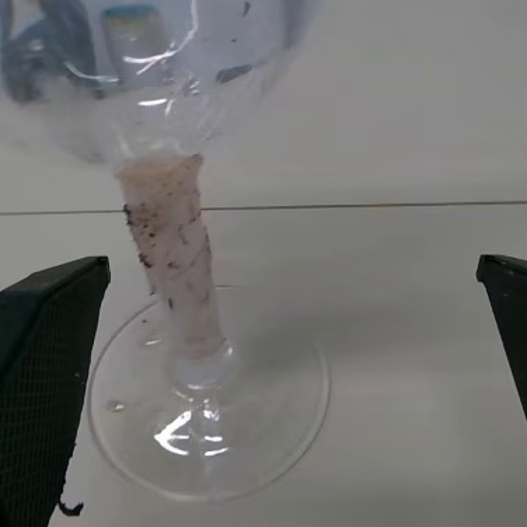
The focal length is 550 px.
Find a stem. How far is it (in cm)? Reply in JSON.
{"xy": [171, 252], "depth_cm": 10.9}
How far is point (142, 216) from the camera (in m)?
0.10
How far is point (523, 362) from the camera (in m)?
0.09
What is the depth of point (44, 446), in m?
0.07
